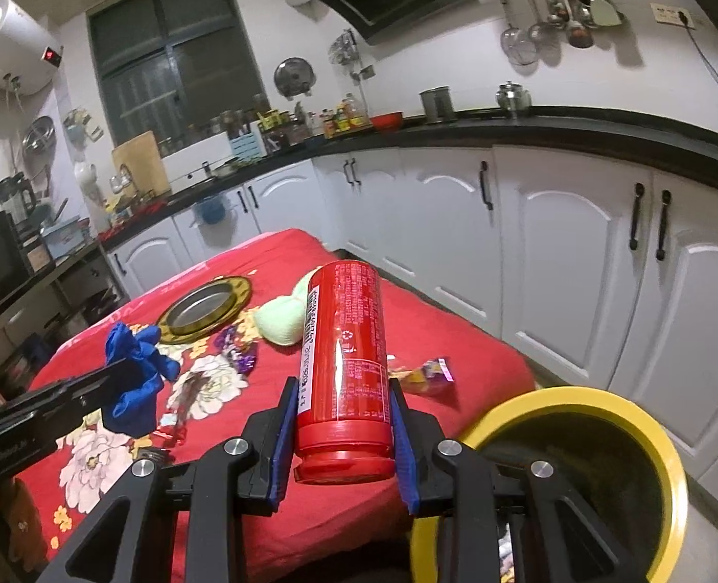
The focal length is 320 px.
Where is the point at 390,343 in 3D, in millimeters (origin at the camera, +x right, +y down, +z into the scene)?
(33, 55, 329)

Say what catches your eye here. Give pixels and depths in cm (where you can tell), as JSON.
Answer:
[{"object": "red cylindrical can", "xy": [343, 353], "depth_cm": 10.7}, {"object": "yellow-rimmed bin", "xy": [652, 424]}]

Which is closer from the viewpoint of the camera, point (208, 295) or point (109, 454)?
point (109, 454)

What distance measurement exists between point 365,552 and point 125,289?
1746 mm

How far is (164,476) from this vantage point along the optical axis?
0.060 m

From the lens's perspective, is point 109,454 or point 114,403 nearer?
point 114,403

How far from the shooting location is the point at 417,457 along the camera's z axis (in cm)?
7.5

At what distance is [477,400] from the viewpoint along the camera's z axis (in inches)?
10.07

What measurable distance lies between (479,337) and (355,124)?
182.2 cm

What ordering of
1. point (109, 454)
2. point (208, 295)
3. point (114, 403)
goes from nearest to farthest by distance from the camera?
point (114, 403)
point (109, 454)
point (208, 295)

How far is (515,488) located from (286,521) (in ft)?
0.643

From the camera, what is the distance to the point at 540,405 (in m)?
0.256

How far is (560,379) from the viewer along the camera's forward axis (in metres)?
0.735

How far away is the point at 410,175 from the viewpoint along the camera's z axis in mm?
986

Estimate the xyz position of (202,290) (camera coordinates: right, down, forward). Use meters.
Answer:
(-0.300, -0.005, 0.550)

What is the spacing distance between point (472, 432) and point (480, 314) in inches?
31.20

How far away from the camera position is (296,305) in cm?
38.2

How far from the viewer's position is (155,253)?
4.644 ft
